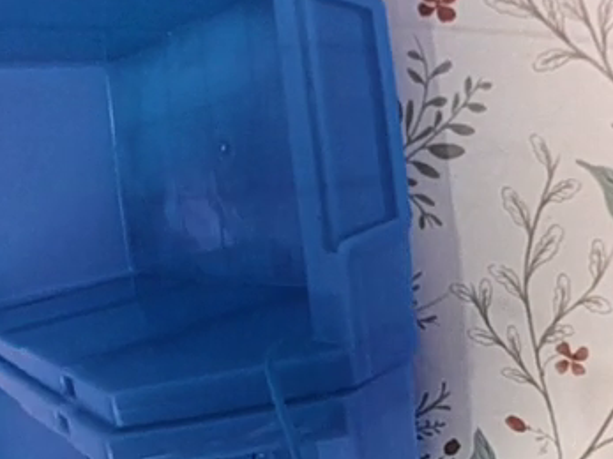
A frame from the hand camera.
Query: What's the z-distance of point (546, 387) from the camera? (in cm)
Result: Roughly 18.1cm from the viewpoint.
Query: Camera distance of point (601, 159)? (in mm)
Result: Depth: 158mm.
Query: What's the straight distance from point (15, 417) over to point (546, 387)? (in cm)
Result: Around 27.7cm, point to point.
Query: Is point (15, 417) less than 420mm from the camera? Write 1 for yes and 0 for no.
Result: 1
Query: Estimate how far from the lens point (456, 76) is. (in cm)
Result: About 18.8cm from the camera.
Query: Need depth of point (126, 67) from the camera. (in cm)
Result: Approximately 32.3cm.
